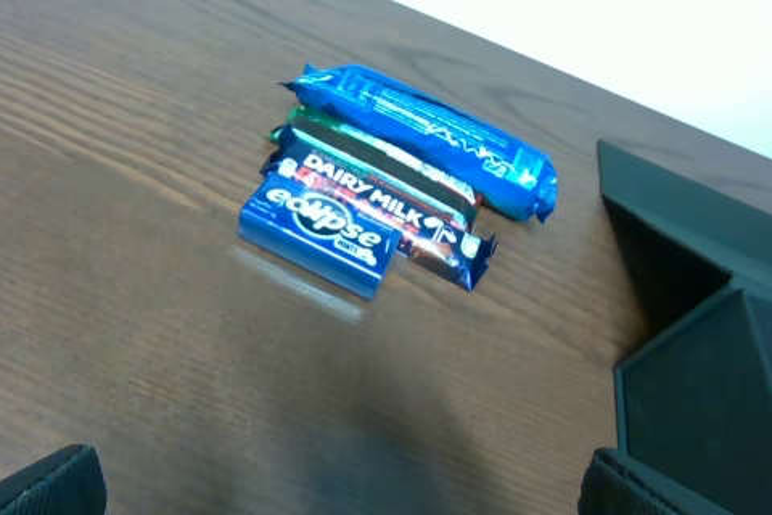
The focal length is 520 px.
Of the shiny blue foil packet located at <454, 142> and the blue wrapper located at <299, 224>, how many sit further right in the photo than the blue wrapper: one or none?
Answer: One.
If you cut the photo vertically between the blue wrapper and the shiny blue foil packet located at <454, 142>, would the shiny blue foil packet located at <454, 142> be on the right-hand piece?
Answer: Yes.
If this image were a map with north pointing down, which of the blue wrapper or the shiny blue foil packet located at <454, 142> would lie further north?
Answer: The blue wrapper.
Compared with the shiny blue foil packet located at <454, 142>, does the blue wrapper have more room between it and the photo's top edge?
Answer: Yes.
